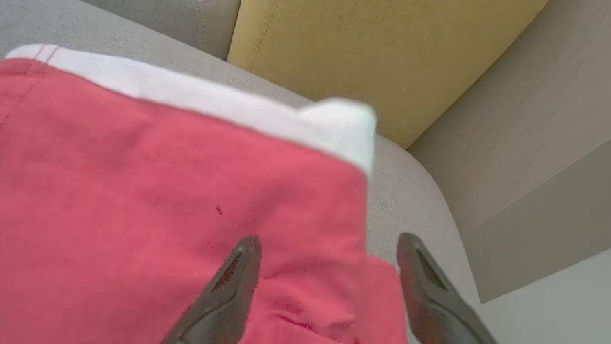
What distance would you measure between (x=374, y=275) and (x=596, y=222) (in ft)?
1.158

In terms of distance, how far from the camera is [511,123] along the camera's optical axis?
41.3 cm

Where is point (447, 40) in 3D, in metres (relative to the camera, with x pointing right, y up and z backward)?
(0.168, 0.154, -0.413)

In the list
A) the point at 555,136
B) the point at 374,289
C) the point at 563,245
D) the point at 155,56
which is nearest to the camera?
the point at 374,289

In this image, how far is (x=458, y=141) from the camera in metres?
0.480

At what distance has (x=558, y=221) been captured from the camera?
1.252ft

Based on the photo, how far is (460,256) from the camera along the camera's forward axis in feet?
1.142

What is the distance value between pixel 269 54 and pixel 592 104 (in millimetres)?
357

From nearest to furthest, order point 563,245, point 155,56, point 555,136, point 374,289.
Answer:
point 374,289, point 155,56, point 555,136, point 563,245

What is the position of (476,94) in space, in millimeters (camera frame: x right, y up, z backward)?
(238, 107, -475)

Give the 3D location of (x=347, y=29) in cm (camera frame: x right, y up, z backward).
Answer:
(4.8, 16.0, -40.6)

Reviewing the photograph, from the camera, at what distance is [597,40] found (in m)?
0.349

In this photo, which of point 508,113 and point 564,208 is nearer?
point 564,208

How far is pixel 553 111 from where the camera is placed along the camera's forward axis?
1.211ft

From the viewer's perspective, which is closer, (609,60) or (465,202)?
(609,60)

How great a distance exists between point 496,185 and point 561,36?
18.3 cm

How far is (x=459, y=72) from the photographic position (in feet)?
1.462

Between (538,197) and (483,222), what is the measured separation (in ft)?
0.220

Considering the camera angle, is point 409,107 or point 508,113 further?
point 409,107

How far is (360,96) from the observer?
1.540ft

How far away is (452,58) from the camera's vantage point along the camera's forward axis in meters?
0.429

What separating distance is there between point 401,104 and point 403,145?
82mm

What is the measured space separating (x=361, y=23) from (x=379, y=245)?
0.256 m
